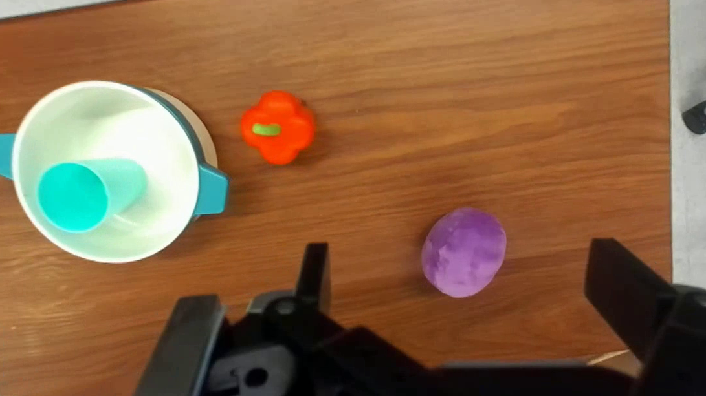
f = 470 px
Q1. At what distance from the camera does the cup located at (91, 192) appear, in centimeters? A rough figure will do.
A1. ~33 cm

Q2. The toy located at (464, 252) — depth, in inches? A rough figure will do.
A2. ~14 in

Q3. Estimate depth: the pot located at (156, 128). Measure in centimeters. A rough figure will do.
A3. ~38 cm

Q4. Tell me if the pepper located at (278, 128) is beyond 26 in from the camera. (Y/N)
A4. N

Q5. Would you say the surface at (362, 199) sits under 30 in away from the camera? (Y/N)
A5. Y

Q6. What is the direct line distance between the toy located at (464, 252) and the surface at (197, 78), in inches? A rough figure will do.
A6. ~10 in

